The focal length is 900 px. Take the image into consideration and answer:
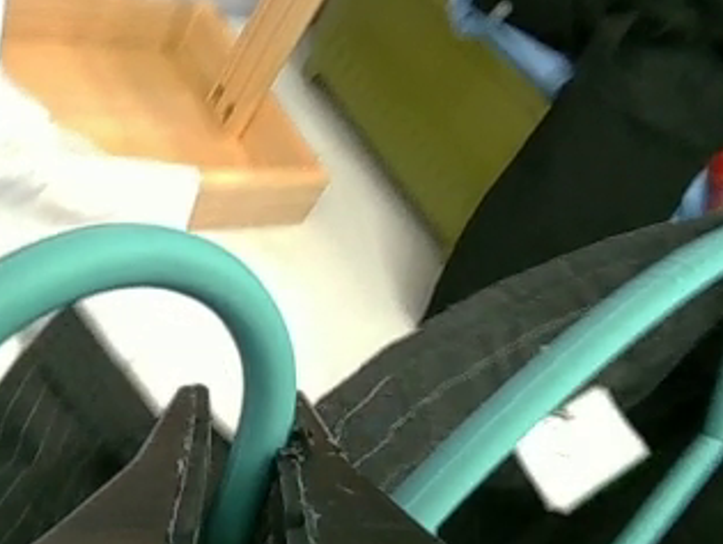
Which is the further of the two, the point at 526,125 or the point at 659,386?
the point at 526,125

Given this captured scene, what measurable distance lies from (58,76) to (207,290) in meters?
0.668

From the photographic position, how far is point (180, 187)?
2.022ft

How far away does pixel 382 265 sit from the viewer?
761mm

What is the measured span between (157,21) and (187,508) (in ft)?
2.480

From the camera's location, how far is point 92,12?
74.3 cm

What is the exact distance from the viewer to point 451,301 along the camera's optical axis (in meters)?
0.711

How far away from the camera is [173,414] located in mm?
129

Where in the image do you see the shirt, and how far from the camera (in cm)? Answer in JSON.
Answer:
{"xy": [444, 379], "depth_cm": 17.8}

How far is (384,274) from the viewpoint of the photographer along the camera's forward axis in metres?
0.753

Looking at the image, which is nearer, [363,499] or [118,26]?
[363,499]

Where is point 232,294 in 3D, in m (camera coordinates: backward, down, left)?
(-0.106, 0.003, 0.015)

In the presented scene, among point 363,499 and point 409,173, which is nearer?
point 363,499

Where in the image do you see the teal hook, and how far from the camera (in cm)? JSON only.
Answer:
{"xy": [79, 278], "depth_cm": 8.8}

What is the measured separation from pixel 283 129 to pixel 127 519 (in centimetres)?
66.7

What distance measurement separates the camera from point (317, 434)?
121 millimetres

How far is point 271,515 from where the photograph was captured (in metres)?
0.114

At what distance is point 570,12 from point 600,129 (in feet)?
0.309

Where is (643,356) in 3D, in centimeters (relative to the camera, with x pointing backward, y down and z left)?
(-24.1, 2.2, -7.3)
